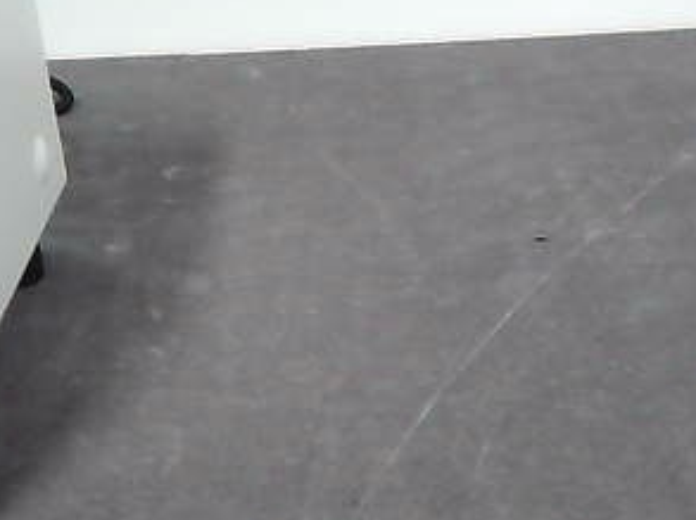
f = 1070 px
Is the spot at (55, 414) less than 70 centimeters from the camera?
Yes.
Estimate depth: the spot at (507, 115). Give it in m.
The depth is 0.609 meters.
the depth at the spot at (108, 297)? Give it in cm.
43.6 centimeters.
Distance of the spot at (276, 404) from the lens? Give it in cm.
The spot at (276, 404) sits about 36.8 centimeters away.
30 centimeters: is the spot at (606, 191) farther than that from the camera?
Yes.
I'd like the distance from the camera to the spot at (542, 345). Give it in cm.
I'd estimate 39.9 centimeters.
